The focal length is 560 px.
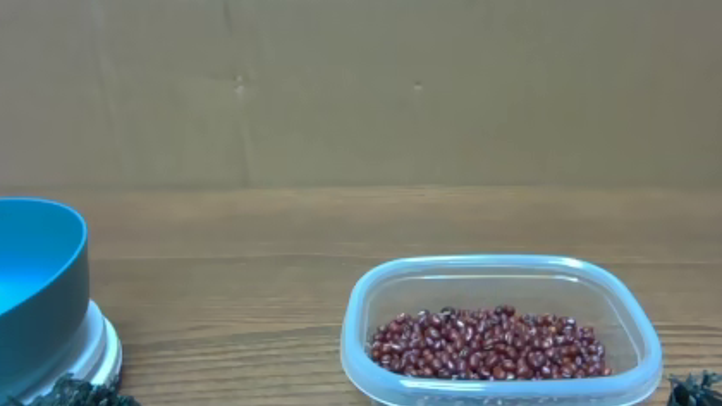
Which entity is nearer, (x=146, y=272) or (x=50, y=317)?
(x=50, y=317)

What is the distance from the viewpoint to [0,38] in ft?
1.974

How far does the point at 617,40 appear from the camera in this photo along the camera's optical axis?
0.553 metres

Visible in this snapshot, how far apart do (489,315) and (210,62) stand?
0.412 m

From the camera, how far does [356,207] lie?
1.915ft

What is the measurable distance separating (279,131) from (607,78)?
0.355 meters

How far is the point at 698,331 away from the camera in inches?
14.86

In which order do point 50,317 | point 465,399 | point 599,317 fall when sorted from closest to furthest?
point 465,399
point 50,317
point 599,317

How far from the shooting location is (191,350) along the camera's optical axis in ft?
1.292

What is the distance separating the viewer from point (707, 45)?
547mm

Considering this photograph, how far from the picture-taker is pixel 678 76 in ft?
1.844

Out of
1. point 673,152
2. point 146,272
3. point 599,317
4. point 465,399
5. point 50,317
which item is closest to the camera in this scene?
point 465,399

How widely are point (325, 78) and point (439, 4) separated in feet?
0.454

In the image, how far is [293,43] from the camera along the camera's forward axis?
581 mm

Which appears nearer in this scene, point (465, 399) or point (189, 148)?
point (465, 399)

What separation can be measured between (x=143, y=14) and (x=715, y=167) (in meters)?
0.636

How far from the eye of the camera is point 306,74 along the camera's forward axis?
1.945ft

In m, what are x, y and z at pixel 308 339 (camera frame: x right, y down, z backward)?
(-0.036, 0.096, -0.396)

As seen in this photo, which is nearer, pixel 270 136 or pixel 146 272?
pixel 146 272

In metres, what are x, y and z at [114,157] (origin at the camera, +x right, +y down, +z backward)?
(-0.279, -0.052, -0.648)

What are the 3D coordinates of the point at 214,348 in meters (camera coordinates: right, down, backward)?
(-0.102, 0.101, -0.394)

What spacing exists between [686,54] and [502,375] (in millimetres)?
446

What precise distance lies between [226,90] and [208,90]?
0.061 feet
